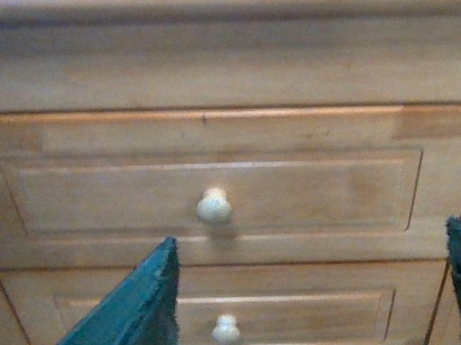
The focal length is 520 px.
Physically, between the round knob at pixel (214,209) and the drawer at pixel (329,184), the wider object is the drawer.
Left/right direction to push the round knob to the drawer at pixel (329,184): right.
